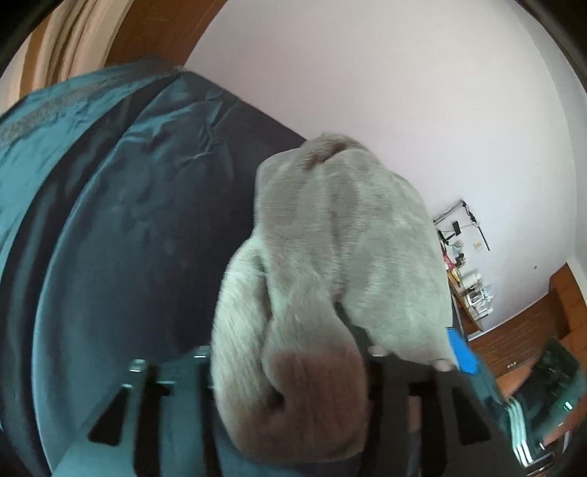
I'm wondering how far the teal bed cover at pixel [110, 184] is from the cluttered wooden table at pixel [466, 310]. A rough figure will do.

2483 millimetres

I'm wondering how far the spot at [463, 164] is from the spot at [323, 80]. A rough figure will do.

1194 millimetres

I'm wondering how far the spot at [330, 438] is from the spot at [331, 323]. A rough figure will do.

48 millimetres

